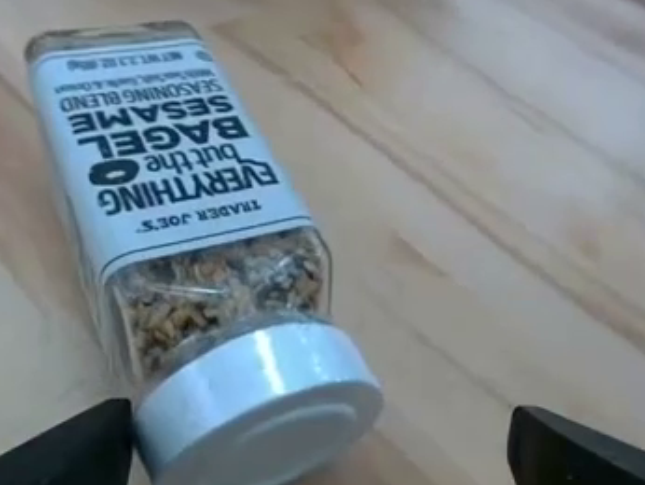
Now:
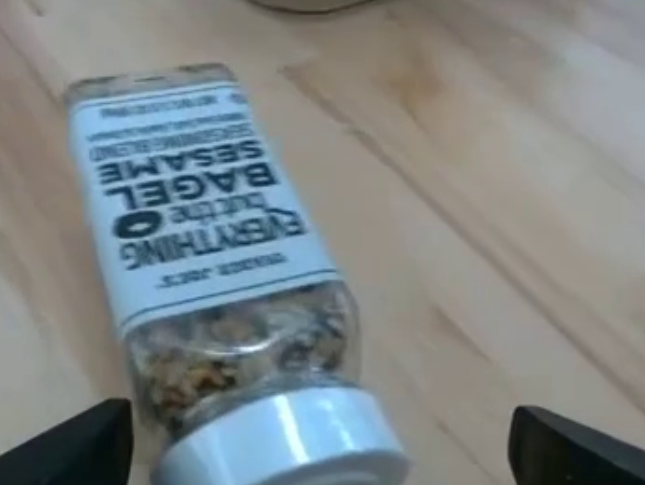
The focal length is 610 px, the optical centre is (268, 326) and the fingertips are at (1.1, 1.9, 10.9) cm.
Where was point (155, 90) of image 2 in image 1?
[120, 45]
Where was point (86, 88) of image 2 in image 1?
[48, 41]
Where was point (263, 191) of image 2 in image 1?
[235, 143]
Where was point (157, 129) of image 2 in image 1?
[126, 82]
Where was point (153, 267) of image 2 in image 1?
[132, 213]
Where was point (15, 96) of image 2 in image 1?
out of view
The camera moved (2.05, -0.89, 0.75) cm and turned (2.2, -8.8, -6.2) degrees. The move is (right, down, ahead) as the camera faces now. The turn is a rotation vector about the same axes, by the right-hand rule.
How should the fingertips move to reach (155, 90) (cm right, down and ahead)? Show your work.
Match in image 1: (120, 45)
Lens distortion: small
With the camera's turn undone = (120, 45) rotated by (-2.2, 8.8, 6.2) degrees = (246, 70)
Parallax in x = 246 − 155 = 91 px
Pixels from centre = 246 − 268 = -22 px
Depth = (focal length × move right − pixels from centre × move ahead) ÷ parallax = (610 × 2.05 − (-22) × 0.75) ÷ 91 = (1250.5 − (-16.5)) ÷ 91 = 1267 ÷ 91 = 13.9 cm
Right of the camera = (x − centre x) × depth ÷ focal length = (155 − 268) × 13.9 ÷ 610 = -2.6 cm
Down from the camera = (y − centre y) × depth ÷ focal length = (90 − 326) × 13.9 ÷ 610 = -5.4 cm
From the fingertips = (right, down, depth) − fingertips = (-2.6, -5.4, 13.9) − (1.1, 1.9, 10.9) = (-3.7, -7.3, 3.0) cm
Between the fingers? no
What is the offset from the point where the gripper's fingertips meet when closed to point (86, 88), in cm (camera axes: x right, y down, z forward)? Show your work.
Match in image 1: (48, 41)
Lens distortion: small
With the camera's turn undone = (48, 41) rotated by (-2.2, 8.8, 6.2) degrees = (180, 63)
Parallax in x = 180 − 86 = 94 px
Pixels from centre = 180 − 268 = -88 px
Depth = (focal length × move right − pixels from centre × move ahead) ÷ parallax = (610 × 2.05 − (-88) × 0.75) ÷ 94 = (1250.5 − (-66)) ÷ 94 = 1316.5 ÷ 94 = 14.0 cm
Right of the camera = (x − centre x) × depth ÷ focal length = (86 − 268) × 14.0 ÷ 610 = -4.2 cm
Down from the camera = (y − centre y) × depth ÷ focal length = (88 − 326) × 14.0 ÷ 610 = -5.5 cm
From the fingertips = (right, down, depth) − fingertips = (-4.2, -5.5, 14.0) − (1.1, 1.9, 10.9) = (-5.3, -7.4, 3.1) cm
Between the fingers? no
